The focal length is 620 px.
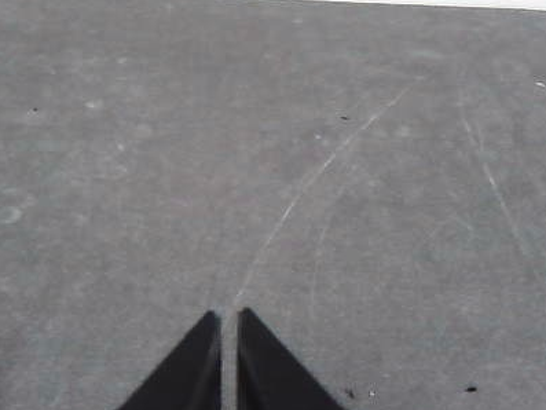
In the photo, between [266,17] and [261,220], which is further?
[266,17]

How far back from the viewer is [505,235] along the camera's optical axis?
0.36 meters

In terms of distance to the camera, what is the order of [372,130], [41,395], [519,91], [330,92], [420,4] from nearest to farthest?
[41,395] < [372,130] < [330,92] < [519,91] < [420,4]

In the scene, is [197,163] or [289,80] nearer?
[197,163]

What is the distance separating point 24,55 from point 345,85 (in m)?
0.26

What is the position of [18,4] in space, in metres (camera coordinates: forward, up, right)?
(0.582, 0.195, -0.247)

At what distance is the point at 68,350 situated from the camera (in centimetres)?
25.9

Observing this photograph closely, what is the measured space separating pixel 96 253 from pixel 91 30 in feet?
1.01

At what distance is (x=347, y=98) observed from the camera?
1.598 feet

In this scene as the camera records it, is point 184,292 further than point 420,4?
No

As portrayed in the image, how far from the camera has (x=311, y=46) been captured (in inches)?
22.49

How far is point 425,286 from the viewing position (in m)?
0.32

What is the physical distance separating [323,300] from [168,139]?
0.546 feet

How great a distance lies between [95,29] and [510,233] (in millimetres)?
392

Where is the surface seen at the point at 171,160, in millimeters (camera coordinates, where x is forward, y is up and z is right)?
(387, 28, -64)

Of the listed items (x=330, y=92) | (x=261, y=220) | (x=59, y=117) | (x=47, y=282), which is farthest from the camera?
(x=330, y=92)

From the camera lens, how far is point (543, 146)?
456mm

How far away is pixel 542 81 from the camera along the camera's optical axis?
55.4cm

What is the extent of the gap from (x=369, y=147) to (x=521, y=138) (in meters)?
0.12

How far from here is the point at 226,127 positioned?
430 mm

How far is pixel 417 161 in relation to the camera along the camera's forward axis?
1.380 ft

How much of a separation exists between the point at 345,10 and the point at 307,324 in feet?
1.52

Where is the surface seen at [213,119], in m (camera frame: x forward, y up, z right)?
(0.437, 0.061, -0.042)
